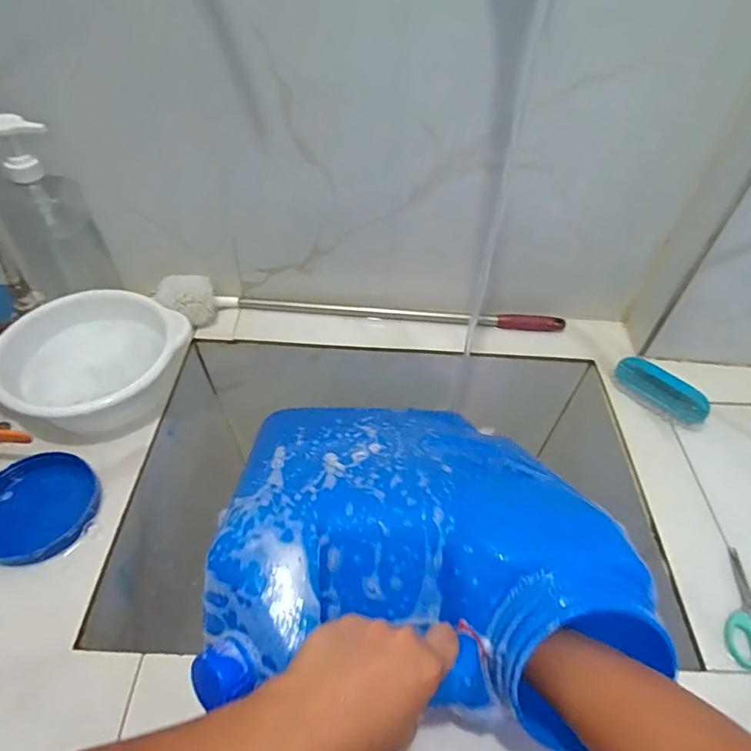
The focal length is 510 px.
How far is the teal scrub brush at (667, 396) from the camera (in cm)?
67.8
